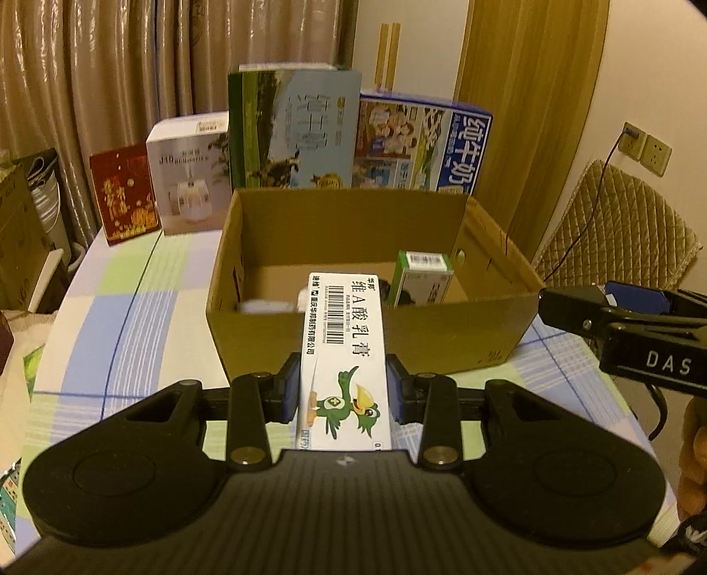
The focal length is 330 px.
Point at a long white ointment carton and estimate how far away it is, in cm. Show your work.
Pixel: (345, 363)
Opposite edges: (301, 360), (385, 363)
Size in pixels = √((385 − 301)² + (363 − 360)²) = 84 px
Physical size ≈ 3.6 cm
Distance from the camera = focal length × physical size ÷ size in pixels = 330 × 3.6 ÷ 84 = 14.1 cm
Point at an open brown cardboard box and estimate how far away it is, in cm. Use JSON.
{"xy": [442, 350], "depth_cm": 32.4}
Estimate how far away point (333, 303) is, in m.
0.162
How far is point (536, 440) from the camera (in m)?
0.058
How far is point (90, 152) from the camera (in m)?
1.053
